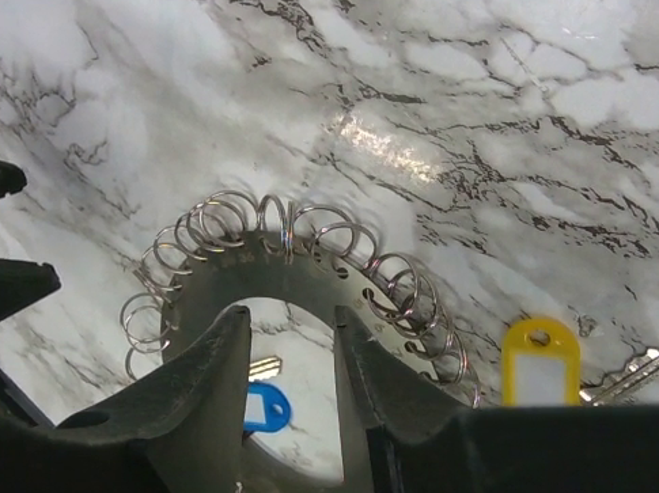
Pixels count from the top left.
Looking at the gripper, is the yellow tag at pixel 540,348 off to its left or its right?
right

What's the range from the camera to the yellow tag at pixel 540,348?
16.0 cm

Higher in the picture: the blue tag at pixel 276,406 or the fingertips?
the fingertips

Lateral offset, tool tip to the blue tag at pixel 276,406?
left: 0.9 cm

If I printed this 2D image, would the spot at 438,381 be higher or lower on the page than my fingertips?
lower

